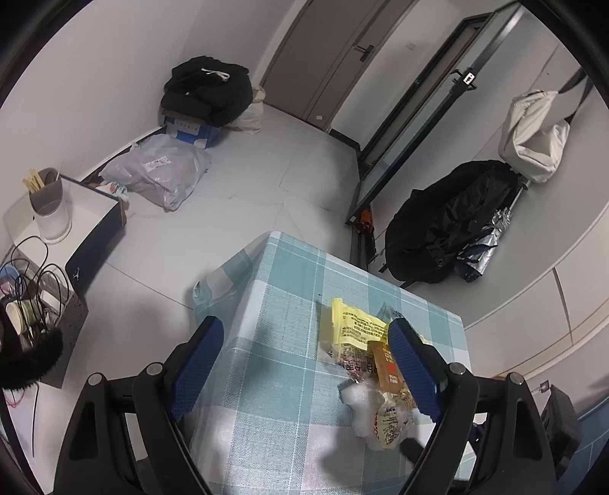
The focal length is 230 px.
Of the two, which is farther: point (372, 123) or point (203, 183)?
point (372, 123)

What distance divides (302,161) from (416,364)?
61.57 inches

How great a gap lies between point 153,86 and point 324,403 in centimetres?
119.3

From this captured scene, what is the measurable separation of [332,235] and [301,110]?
1.70m

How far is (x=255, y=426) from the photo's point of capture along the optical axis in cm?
16.5

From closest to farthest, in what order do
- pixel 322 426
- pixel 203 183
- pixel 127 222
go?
pixel 322 426 → pixel 127 222 → pixel 203 183

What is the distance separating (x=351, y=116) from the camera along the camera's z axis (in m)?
2.03

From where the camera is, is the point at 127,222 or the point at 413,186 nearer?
the point at 127,222

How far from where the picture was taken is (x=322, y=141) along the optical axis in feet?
6.30

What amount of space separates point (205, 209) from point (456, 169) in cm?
89.4

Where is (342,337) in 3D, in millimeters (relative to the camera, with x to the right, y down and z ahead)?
(39, 78, 225)

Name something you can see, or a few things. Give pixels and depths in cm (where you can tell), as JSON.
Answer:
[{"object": "grey plastic bag", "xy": [159, 171], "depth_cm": 66.9}, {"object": "paper cup", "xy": [26, 305]}, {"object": "chopstick cup", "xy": [47, 205]}, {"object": "black backpack", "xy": [449, 220], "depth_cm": 50.0}, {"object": "white bag", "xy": [533, 137]}, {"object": "blue box", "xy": [195, 133], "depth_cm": 98.7}]

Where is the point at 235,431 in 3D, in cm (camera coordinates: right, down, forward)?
(-5.8, 14.6, 15.5)

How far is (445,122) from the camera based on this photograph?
814mm

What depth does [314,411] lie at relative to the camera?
19.7cm

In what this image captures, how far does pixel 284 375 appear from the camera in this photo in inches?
8.21

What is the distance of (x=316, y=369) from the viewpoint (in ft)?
0.75

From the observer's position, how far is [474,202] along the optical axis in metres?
0.44
